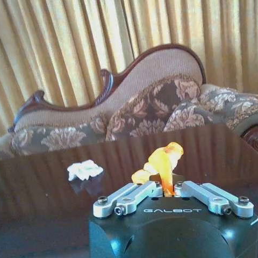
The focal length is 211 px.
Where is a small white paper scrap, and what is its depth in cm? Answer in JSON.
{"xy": [85, 169], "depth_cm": 44.6}
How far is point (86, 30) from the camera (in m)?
2.04
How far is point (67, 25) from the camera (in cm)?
202.0
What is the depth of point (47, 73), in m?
2.15
